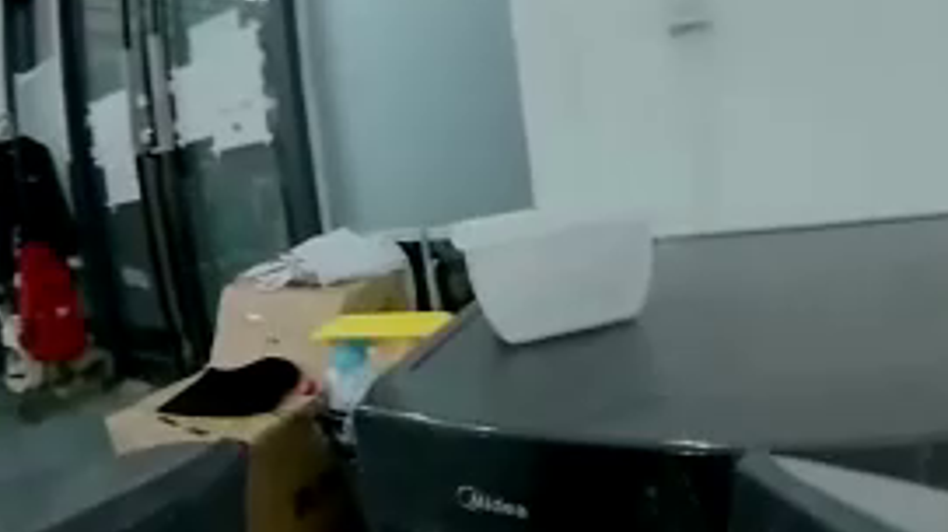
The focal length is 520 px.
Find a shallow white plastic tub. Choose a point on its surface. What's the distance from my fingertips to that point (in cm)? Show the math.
Where the fingertips would meet: pixel (457, 447), depth: about 10.7 cm
Shallow white plastic tub: pixel (564, 274), depth: about 40.9 cm
Ahead = object depth - fingertip depth = 40.9 - 10.7 = 30.2 cm
Right of the fingertips: about 6.6 cm
Down from the fingertips: about 0.6 cm
Distance = sqrt(ahead^2 + right^2 + down^2) = sqrt(30.2^2 + 6.6^2 + 0.6^2) = 30.9 cm
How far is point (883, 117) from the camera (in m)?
0.913
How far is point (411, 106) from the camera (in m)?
1.721
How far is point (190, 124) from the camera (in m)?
2.070
